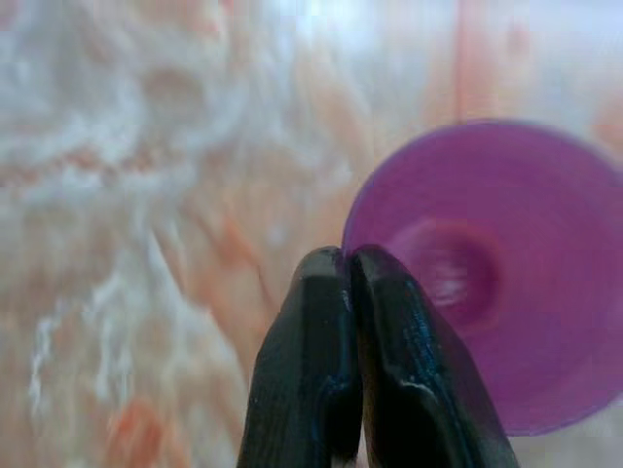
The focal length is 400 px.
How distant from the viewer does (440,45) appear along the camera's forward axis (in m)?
0.192

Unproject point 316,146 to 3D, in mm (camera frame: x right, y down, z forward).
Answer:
(0, -47, 212)

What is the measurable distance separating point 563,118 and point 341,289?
5.65 inches

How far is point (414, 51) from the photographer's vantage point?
19.8cm

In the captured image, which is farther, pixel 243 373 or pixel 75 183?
pixel 75 183

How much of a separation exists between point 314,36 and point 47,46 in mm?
262

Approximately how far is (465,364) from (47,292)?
31.4 centimetres

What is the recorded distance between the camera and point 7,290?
30.8cm

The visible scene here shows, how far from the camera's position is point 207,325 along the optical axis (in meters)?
0.223

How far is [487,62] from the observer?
0.595 ft

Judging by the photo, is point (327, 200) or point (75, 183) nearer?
point (327, 200)

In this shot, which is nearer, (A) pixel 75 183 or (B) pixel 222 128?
(B) pixel 222 128

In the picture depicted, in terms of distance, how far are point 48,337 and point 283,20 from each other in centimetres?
26.7

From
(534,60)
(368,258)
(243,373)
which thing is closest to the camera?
(368,258)

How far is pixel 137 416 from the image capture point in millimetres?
234

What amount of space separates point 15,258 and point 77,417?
5.56 inches

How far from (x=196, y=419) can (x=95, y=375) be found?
8.5 centimetres

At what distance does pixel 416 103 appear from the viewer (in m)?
0.193

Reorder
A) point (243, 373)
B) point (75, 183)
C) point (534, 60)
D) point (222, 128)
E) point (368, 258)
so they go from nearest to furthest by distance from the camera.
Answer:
point (368, 258) → point (534, 60) → point (243, 373) → point (222, 128) → point (75, 183)

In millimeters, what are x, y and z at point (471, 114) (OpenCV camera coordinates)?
(71, -54, 180)

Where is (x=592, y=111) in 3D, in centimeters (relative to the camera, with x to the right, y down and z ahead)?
(11.0, -4.9, 15.7)

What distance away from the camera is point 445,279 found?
0.149m

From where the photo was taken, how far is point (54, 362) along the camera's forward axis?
27.1 centimetres
